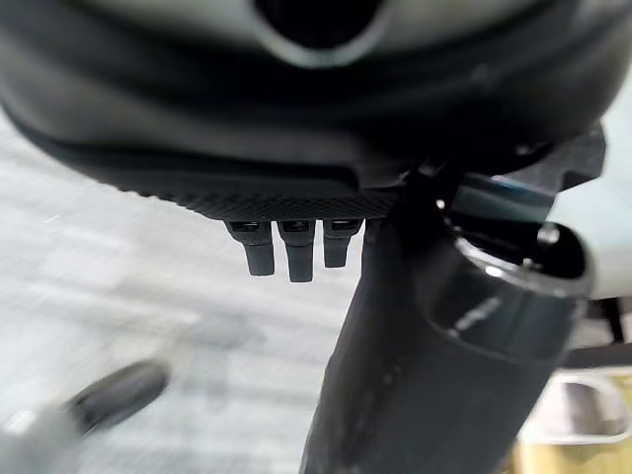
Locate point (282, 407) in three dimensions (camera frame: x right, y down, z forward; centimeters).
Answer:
(-8.6, 29.4, 56.4)

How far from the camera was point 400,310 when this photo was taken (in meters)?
0.06

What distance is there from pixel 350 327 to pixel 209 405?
547 mm

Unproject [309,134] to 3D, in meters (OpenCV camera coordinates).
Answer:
(-0.004, -0.021, 0.055)

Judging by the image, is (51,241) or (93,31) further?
(51,241)

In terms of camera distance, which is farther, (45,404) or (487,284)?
(45,404)

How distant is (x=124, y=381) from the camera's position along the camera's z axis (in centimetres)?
47.8

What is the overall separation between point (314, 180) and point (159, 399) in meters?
0.57

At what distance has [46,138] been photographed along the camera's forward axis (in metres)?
0.05

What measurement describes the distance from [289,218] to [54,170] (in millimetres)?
637

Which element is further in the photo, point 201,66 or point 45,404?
point 45,404

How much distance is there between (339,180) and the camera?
6.5cm

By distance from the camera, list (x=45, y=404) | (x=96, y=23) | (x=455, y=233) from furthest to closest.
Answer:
(x=45, y=404) > (x=455, y=233) > (x=96, y=23)

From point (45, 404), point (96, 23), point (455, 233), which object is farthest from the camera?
point (45, 404)

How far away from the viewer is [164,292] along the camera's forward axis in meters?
0.53

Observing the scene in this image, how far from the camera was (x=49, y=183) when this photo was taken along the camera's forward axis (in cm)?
50.8

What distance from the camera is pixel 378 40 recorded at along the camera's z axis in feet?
0.14

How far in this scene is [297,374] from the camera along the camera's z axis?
0.59m

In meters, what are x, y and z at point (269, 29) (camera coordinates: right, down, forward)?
(-0.008, -0.031, 0.042)

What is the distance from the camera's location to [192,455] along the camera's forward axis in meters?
0.50

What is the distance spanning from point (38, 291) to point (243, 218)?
0.58 meters

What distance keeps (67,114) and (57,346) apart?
581mm
